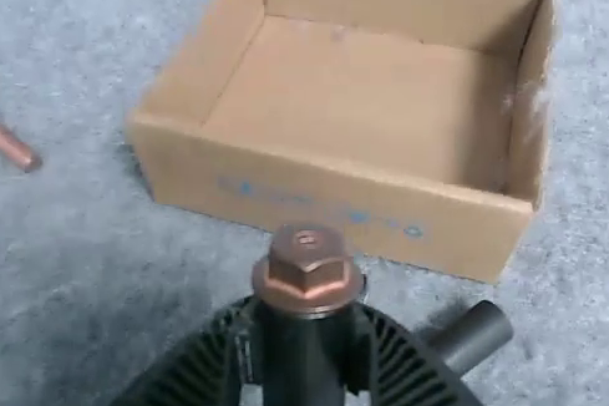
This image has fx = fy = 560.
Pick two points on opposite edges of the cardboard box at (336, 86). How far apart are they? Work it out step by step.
Actual span: about 15.9 cm
Edges: (179, 49), (545, 135)
Apparent span = sqrt((545 - 179)^2 + (135 - 49)^2) = 376 px
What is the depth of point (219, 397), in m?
0.09
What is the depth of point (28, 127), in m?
0.28
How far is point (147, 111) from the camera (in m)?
0.22
